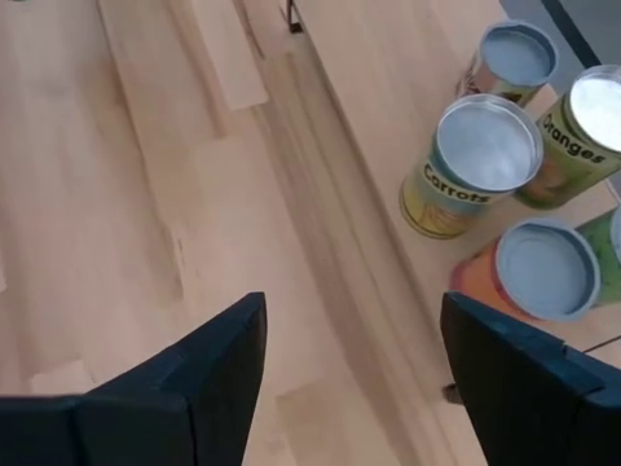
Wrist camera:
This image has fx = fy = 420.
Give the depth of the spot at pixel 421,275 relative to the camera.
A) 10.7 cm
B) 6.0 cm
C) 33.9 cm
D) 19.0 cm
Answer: C
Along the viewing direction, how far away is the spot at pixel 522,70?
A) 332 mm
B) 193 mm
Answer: A
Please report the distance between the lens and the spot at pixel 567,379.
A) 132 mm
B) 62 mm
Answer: B
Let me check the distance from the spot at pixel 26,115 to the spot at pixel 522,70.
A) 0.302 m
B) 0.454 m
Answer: B
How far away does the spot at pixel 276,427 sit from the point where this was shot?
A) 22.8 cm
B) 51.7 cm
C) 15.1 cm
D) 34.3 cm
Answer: D
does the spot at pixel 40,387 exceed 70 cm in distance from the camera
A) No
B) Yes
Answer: A
